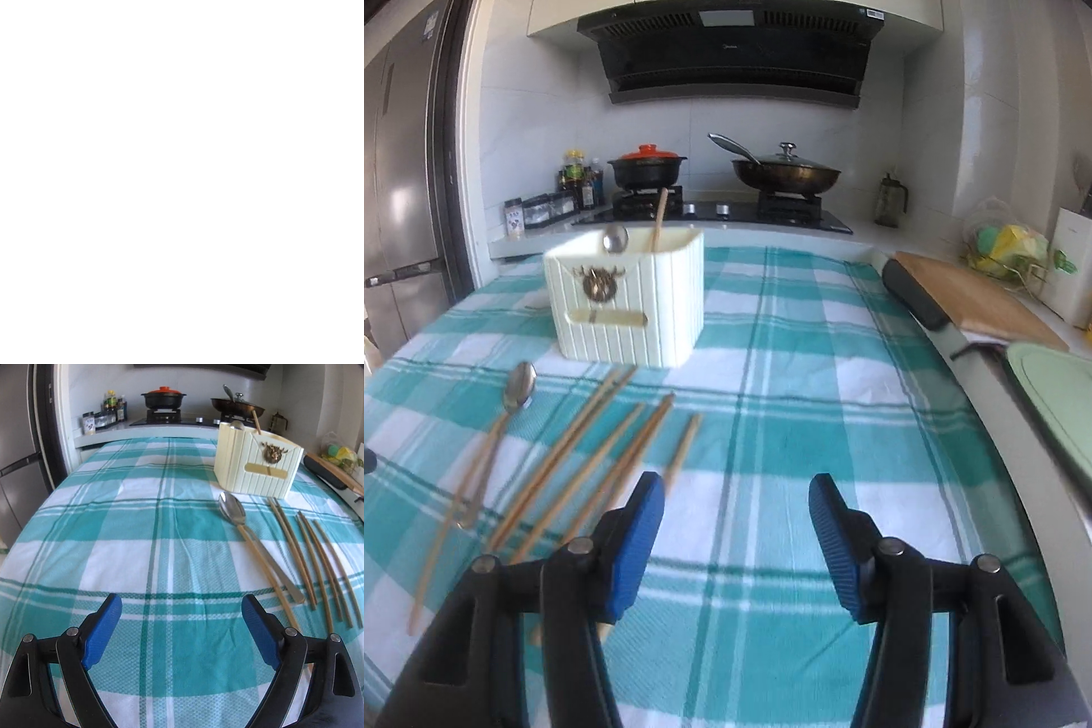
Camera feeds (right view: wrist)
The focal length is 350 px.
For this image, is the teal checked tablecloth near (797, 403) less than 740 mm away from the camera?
yes
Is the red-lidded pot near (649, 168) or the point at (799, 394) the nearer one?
point at (799, 394)
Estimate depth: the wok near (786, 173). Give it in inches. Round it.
32
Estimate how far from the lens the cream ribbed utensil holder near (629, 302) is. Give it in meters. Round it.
0.33
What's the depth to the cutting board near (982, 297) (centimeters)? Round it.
41
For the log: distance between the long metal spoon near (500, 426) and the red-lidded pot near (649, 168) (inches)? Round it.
35
